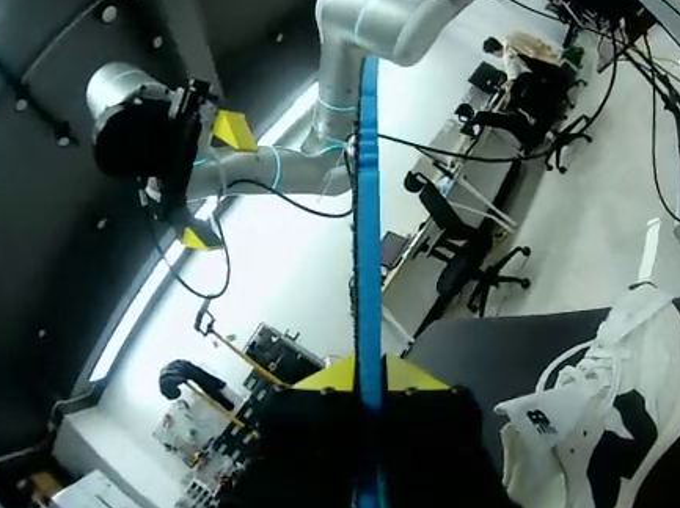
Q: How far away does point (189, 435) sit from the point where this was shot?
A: ~2.907 metres
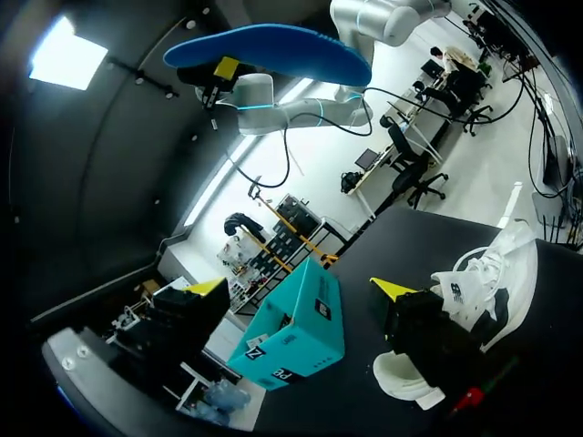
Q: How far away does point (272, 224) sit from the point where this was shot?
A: ~3.343 metres
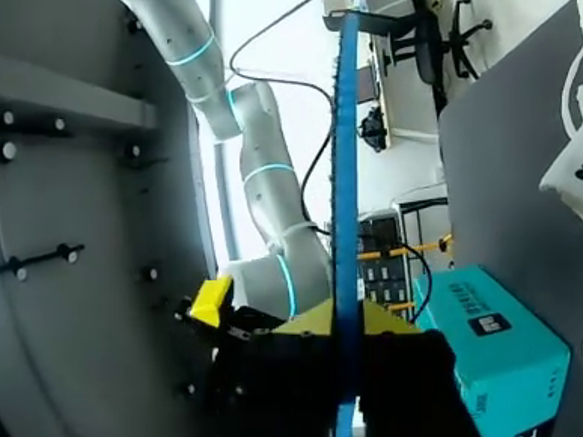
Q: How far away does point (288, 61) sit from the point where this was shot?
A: ~2.994 metres
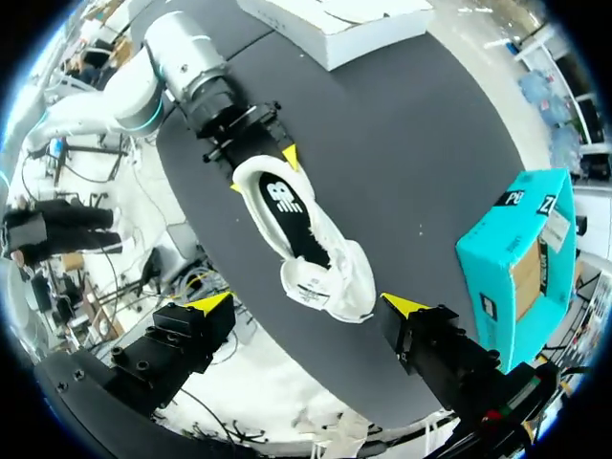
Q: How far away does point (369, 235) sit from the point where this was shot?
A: ~0.323 metres
